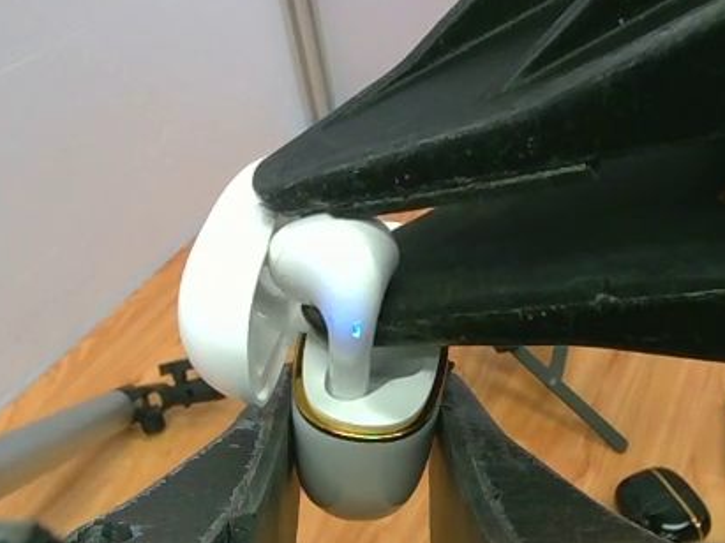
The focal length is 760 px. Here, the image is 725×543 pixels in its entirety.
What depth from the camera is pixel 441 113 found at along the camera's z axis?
0.10 meters

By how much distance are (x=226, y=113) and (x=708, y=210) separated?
0.77m

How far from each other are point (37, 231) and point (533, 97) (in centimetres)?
63.1

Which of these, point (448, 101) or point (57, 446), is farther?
point (57, 446)

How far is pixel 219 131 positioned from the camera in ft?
2.69

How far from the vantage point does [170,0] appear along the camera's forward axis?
28.74 inches

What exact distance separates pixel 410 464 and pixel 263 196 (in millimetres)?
44

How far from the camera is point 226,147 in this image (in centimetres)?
83.4

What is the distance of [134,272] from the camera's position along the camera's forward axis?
74.6 cm

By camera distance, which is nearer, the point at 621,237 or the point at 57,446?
the point at 621,237

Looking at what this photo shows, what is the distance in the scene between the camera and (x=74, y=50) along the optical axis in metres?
0.65

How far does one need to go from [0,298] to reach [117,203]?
0.14 metres

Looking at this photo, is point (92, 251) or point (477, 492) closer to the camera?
point (477, 492)

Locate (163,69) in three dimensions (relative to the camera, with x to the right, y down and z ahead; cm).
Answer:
(-18.9, -19.2, 73.5)

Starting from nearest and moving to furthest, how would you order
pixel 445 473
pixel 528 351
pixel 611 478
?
1. pixel 445 473
2. pixel 611 478
3. pixel 528 351

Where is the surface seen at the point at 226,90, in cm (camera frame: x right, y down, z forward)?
(-14.4, -19.2, 82.0)

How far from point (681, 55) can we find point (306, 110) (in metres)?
0.90

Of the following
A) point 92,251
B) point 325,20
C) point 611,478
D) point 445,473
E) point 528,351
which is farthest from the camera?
point 325,20

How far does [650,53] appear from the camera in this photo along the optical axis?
76mm

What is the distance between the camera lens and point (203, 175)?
0.81 meters

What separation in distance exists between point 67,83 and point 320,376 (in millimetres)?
614

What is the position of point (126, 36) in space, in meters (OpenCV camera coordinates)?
(-0.211, -0.211, 0.692)

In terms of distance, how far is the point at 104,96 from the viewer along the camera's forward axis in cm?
68.2
